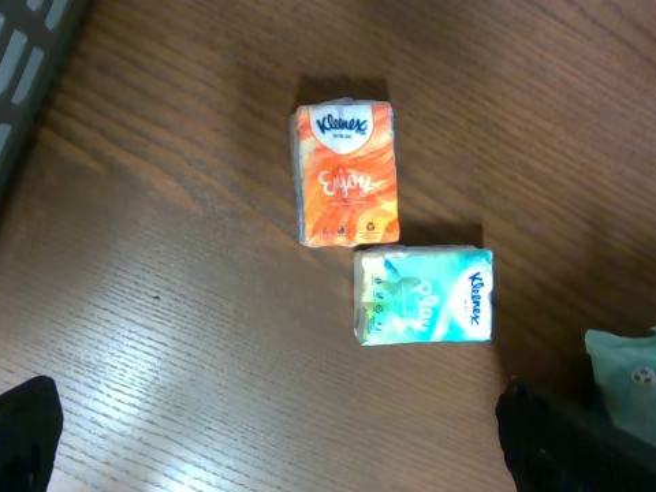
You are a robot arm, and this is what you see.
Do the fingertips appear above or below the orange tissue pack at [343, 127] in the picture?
below
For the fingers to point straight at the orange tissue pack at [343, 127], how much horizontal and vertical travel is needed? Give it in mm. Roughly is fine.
right: 36, then up: 27
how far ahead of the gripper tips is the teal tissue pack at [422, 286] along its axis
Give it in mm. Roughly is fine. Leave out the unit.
134
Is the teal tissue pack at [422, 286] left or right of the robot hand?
right
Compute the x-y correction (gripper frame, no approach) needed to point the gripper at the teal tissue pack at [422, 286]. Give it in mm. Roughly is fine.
right: 80, then down: 52
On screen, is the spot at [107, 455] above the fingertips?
no
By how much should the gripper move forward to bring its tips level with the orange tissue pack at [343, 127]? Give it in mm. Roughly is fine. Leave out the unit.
163
